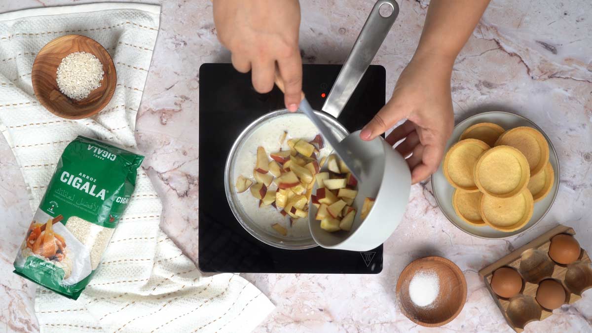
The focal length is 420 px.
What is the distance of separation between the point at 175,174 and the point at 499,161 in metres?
0.80

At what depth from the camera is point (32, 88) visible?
1.10m

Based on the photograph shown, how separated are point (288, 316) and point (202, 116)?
572 millimetres

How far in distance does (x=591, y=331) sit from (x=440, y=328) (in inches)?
15.5

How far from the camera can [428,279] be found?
3.46 ft

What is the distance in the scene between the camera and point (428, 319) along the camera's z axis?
105 cm

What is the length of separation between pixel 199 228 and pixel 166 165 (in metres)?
0.21

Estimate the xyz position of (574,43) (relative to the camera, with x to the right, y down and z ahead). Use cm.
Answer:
(72, -32, 110)

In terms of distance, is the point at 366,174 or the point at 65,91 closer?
the point at 366,174

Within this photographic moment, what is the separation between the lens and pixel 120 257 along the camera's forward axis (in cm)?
108

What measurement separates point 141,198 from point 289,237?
40cm

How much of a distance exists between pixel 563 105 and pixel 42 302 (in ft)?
4.72

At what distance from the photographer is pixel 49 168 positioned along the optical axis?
1091 mm

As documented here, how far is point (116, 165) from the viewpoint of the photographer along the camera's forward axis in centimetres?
101

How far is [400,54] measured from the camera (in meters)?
1.10

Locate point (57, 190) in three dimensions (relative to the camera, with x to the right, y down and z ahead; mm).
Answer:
(-564, 57, 1002)

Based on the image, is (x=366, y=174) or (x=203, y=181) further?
(x=203, y=181)

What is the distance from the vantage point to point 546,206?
3.42 ft

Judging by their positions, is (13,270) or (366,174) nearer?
(366,174)

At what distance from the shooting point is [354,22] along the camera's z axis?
1114 millimetres

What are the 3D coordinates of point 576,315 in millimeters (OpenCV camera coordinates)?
(739, 393, 1115)
